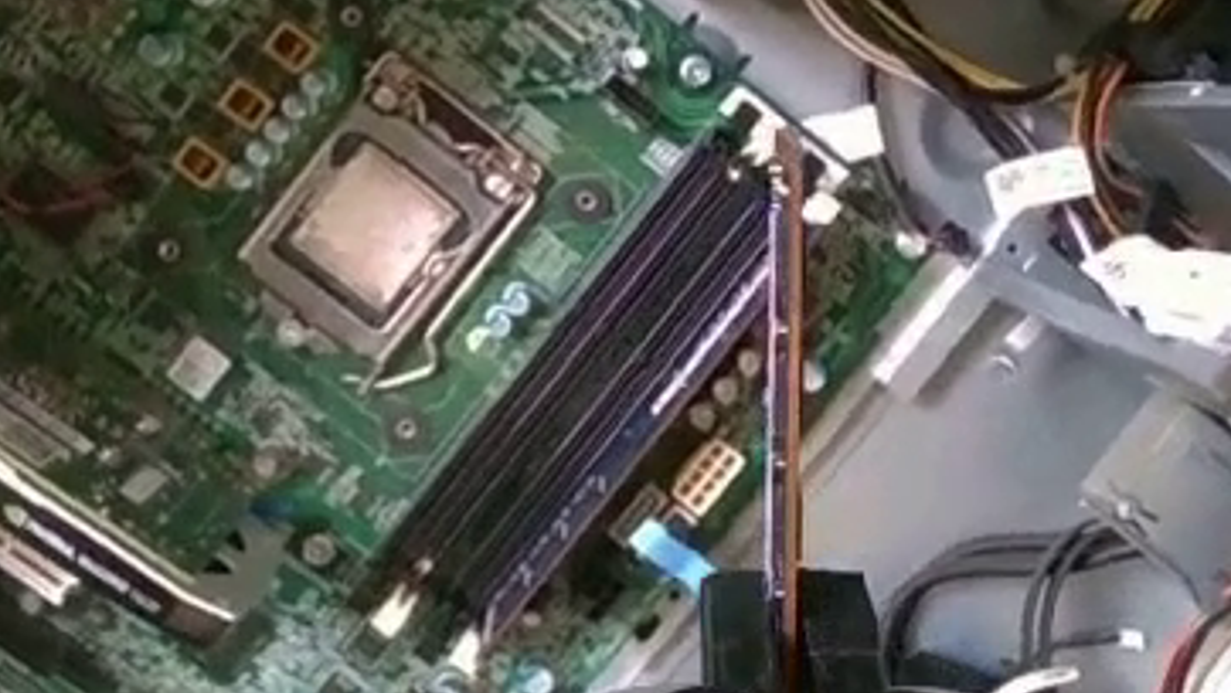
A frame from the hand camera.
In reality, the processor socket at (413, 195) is 0.049 metres wide.
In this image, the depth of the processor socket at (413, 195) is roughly 0.337 metres.
